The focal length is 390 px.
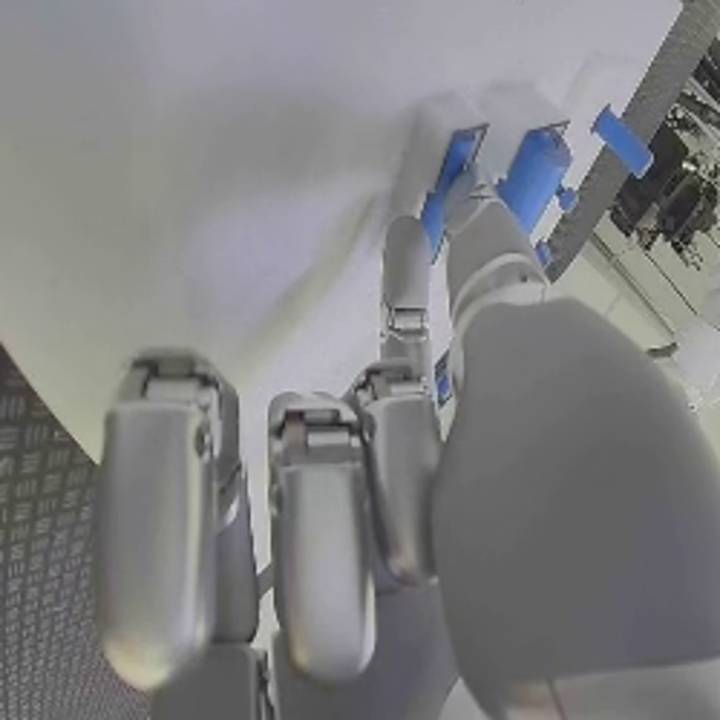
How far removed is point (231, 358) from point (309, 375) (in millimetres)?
50

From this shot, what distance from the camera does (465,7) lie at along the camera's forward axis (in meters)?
0.085

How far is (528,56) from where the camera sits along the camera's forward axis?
4.54 inches

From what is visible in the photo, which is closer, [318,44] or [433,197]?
[318,44]

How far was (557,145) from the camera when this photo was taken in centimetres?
12.7

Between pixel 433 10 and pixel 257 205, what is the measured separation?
5.7 centimetres

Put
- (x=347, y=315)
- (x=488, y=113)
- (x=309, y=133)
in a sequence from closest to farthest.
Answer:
(x=309, y=133) < (x=488, y=113) < (x=347, y=315)

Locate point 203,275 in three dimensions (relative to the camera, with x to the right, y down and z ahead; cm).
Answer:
(-3.8, -1.6, 9.2)

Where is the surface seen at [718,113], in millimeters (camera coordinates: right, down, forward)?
(633, -379, 445)

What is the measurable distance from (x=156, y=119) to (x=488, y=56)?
0.318 ft

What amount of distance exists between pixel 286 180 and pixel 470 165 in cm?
5.7

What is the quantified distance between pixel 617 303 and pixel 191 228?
1.268 metres

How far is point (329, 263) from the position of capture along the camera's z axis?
0.409ft

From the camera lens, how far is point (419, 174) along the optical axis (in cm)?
11.4

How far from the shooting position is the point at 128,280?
0.077 metres

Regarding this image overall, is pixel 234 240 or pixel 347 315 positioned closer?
pixel 234 240

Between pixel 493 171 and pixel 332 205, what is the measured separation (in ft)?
0.198

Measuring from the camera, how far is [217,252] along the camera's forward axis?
0.297ft

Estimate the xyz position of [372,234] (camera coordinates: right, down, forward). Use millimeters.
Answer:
(4, -34, 132)

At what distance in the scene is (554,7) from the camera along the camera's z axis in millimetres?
103

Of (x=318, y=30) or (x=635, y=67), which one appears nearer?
(x=318, y=30)

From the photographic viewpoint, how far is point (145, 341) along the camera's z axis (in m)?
0.090

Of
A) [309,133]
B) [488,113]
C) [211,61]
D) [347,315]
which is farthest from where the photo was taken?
[347,315]
